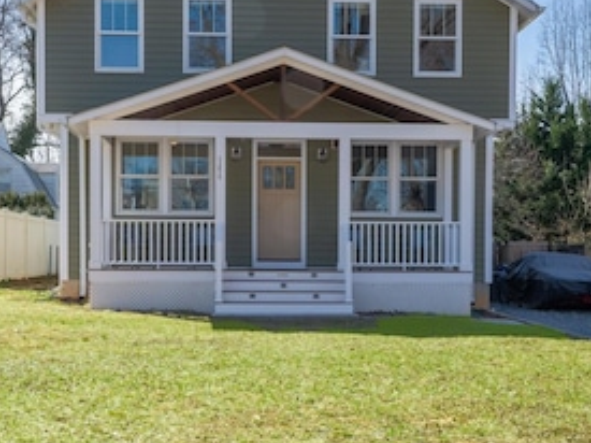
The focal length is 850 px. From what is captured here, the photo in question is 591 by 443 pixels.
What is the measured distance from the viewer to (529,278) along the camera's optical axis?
17.2m

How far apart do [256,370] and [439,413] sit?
224 centimetres

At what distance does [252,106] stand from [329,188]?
2.11 meters

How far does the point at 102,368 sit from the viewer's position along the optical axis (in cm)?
800

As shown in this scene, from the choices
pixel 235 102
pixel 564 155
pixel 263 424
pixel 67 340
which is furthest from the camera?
pixel 564 155

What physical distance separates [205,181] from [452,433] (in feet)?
35.4

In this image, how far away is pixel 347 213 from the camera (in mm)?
14023

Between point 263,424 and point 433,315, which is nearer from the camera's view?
point 263,424

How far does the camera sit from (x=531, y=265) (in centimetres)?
1736

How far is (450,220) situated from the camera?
15189 mm

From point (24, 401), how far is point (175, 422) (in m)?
1.44

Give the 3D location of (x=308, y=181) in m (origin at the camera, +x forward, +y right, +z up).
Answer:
(16.10, 0.24, 0.74)

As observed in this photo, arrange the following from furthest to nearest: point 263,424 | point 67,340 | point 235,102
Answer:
point 235,102 > point 67,340 > point 263,424

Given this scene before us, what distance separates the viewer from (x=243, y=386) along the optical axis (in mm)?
7151

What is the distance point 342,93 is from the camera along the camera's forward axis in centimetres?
1508

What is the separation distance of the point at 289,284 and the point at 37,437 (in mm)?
8703

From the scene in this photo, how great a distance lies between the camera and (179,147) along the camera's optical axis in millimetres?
15912

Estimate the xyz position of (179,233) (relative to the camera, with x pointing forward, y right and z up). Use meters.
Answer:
(14.91, -2.05, -0.22)

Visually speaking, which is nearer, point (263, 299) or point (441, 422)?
point (441, 422)

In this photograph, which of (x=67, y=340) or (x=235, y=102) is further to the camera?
(x=235, y=102)

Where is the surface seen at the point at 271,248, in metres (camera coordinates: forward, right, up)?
(16.16, -0.45, -0.52)

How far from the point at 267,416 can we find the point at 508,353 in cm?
426

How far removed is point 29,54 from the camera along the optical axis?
4026 cm
